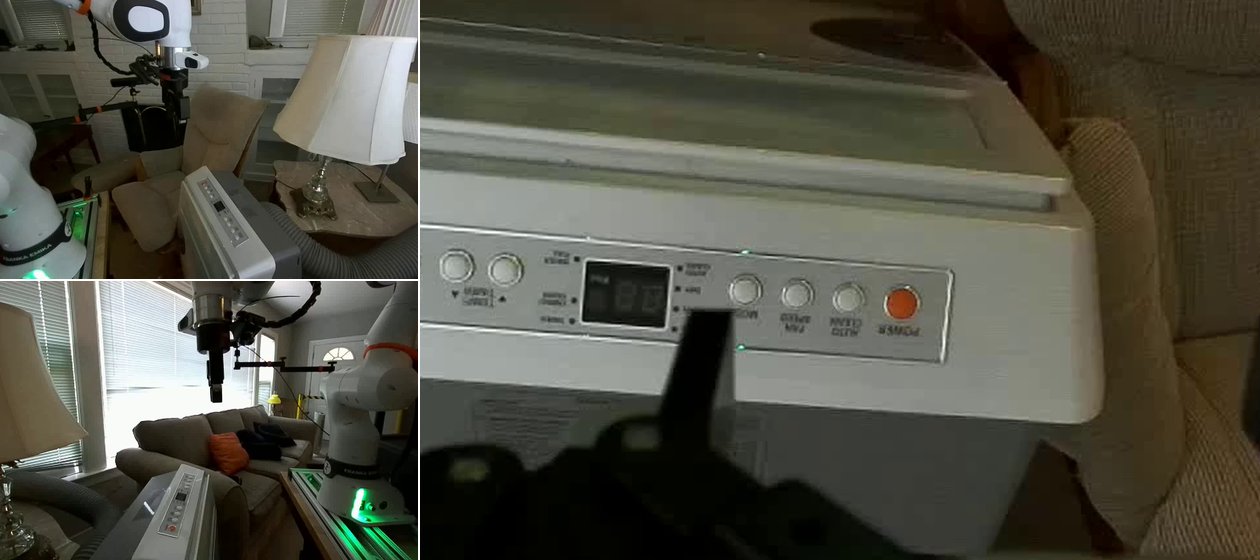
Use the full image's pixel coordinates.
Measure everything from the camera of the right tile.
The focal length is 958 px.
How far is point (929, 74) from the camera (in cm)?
62.0
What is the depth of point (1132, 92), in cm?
84.8
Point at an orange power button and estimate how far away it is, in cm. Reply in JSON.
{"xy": [901, 304], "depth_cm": 47.4}
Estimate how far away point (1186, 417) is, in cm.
83.4
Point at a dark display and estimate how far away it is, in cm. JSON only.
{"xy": [627, 295], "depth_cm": 46.2}
